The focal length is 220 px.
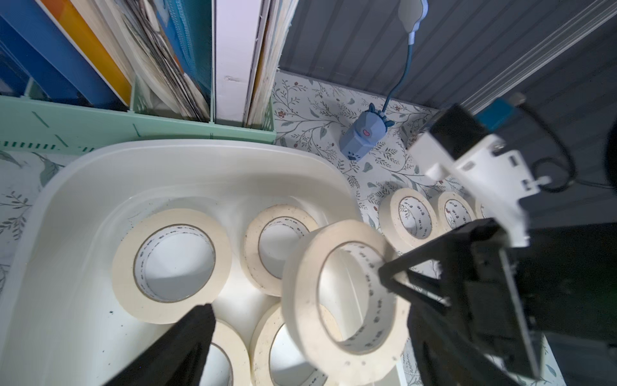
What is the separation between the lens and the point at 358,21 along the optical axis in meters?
0.439

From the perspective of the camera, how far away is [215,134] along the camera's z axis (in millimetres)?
279

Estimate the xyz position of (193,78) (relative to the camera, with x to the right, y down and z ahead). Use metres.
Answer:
(-0.156, -0.146, 0.295)

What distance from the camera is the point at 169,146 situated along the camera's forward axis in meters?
0.236

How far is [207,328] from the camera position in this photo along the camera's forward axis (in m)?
0.093

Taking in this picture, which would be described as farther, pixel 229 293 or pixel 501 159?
pixel 229 293

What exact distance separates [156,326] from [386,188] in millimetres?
430

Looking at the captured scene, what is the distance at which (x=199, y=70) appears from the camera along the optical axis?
0.978 ft

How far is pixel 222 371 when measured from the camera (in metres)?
0.253

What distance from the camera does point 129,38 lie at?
0.705 feet

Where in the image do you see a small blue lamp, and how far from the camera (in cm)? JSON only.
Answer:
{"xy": [364, 137], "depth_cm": 40.3}

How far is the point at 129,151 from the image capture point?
0.221 meters

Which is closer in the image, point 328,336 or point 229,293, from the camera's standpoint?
point 328,336

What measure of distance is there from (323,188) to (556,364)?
0.615m

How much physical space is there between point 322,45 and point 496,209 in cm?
46.7

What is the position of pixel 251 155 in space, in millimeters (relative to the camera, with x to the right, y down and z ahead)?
(-74, -45, 281)

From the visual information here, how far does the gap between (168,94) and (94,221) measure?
168 millimetres

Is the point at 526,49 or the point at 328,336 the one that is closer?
the point at 328,336
